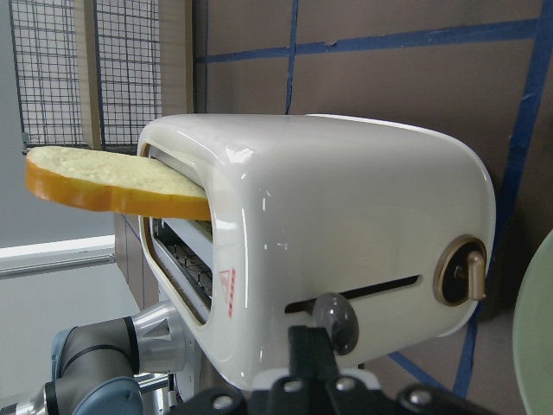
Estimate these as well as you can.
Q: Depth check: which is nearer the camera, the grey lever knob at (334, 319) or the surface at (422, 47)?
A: the grey lever knob at (334, 319)
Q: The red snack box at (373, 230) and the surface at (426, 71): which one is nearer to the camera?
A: I can't find the red snack box in this picture.
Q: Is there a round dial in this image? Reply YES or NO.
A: YES
